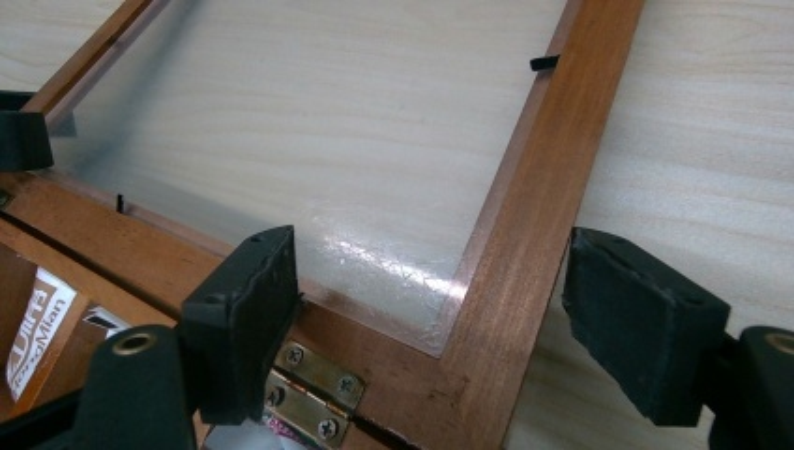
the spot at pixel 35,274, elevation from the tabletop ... 3.8 cm
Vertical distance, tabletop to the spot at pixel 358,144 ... 0.0 cm
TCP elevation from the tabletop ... 3.4 cm
